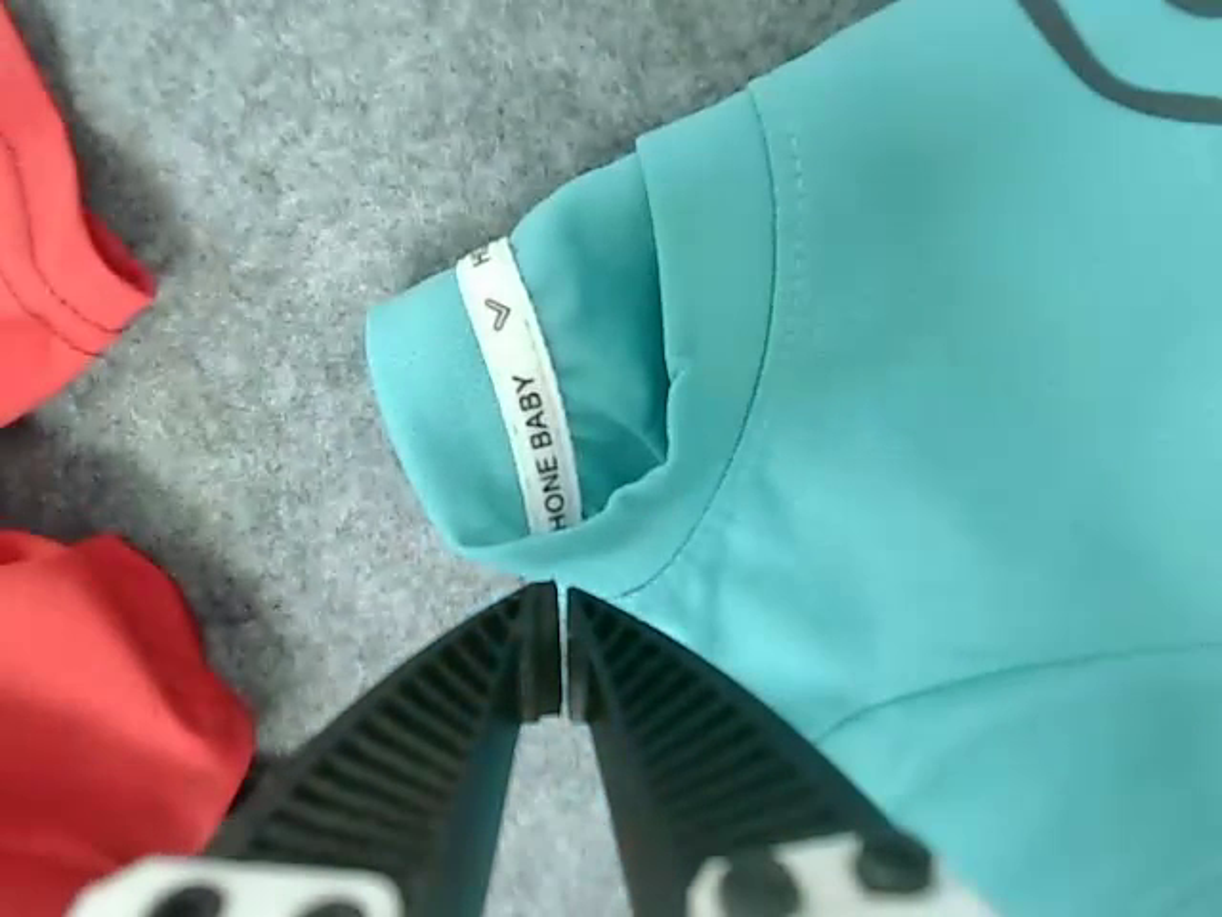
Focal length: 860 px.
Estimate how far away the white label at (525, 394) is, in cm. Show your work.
Actual size ≈ 5.1 cm
Edge pixels: (483, 248), (564, 527)
Apparent size = sqrt((564 - 483)^2 + (527 - 248)^2) = 291 px
Distance = focal length * actual size / apparent size = 860 * 5.1 / 291 = 15.1 cm
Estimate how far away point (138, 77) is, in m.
0.162
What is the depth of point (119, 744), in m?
0.155
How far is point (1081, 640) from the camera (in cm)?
15.7
